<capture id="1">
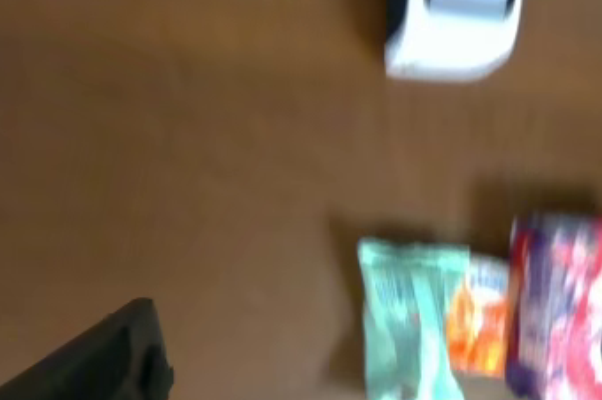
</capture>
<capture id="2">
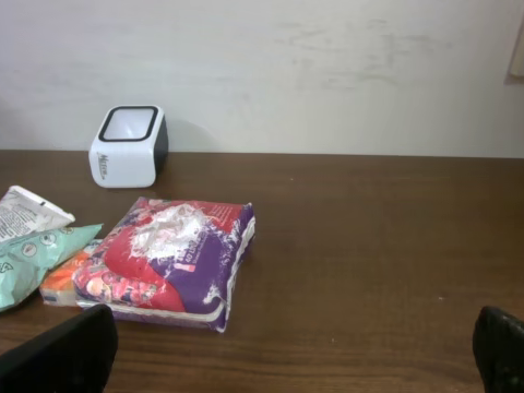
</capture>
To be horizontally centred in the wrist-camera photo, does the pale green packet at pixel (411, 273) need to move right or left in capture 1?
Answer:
Left
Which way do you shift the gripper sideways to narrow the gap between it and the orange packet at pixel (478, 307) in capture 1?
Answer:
Right
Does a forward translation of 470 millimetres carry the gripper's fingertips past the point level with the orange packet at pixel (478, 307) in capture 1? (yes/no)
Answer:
Yes
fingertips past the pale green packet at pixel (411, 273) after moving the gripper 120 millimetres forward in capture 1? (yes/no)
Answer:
No
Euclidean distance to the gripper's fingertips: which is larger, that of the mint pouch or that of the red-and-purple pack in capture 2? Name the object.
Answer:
The mint pouch
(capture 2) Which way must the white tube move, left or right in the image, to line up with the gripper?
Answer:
Right
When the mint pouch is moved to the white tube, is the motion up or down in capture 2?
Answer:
Up
